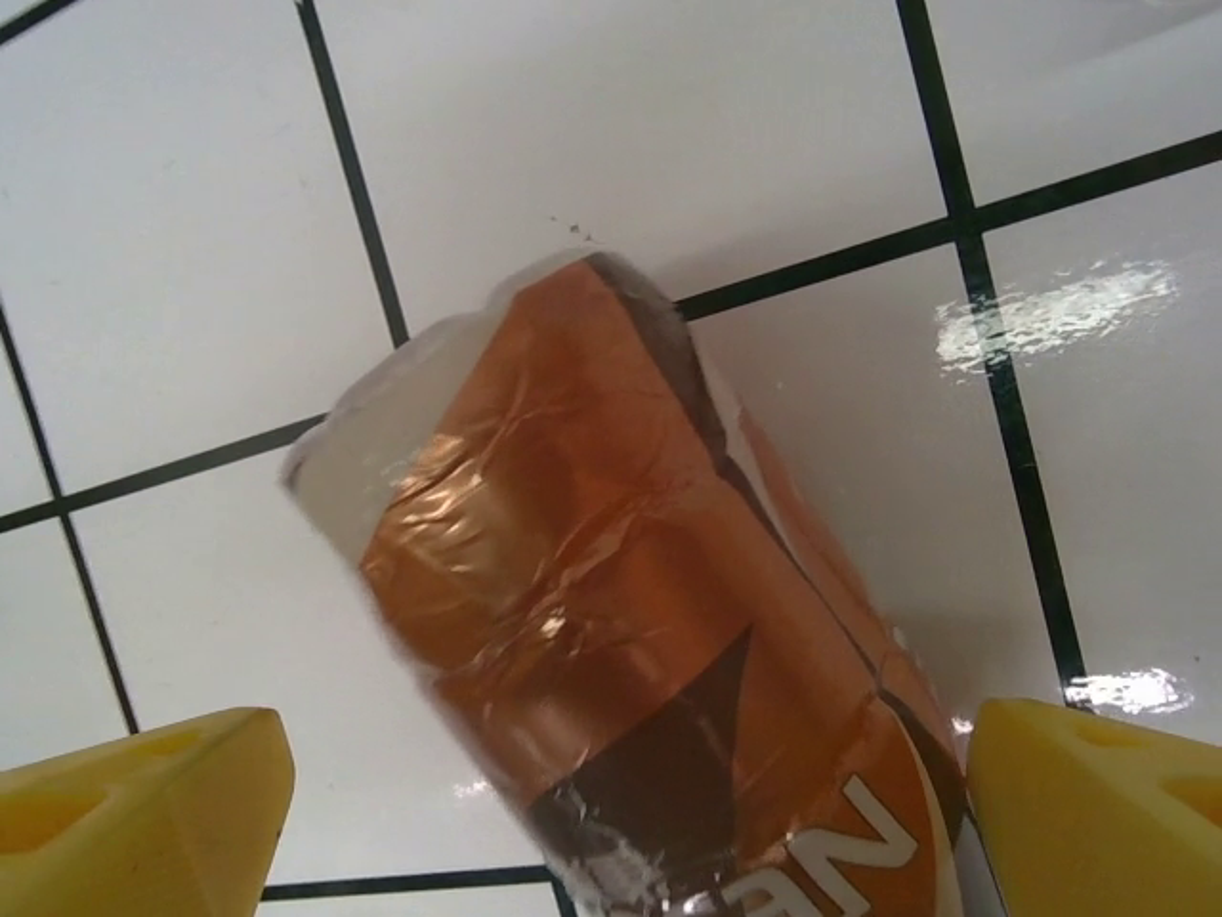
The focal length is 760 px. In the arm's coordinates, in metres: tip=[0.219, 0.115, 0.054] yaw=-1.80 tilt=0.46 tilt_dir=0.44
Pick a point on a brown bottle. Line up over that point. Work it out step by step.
Brown bottle: pixel (573, 574)
Going straight down, the gripper lands at: (627, 744)
Error right in the image ≈ 0.001 m
Error up in the image ≈ 0.026 m
Image right, in the arm's axes = (cos(yaw), sin(yaw)) = (cos(-1.80), sin(-1.80)) = (-0.227, -0.974)
Image up, in the arm's axes = (-sin(yaw), cos(yaw)) = (0.974, -0.227)
Move = error right × image right + error up × image up = 0.001 × (-0.227, -0.974) + 0.026 × (0.974, -0.227) = (0.025, -0.007) m
Goal = tip + move = (0.219, 0.115) + (0.025, -0.007) = (0.244, 0.108) m
Distance to move = √(0.025² + (-0.007)²) = 0.026 m
Lined up before the move (within 0.02 m)? 0.026 ≥ 0.02, so no
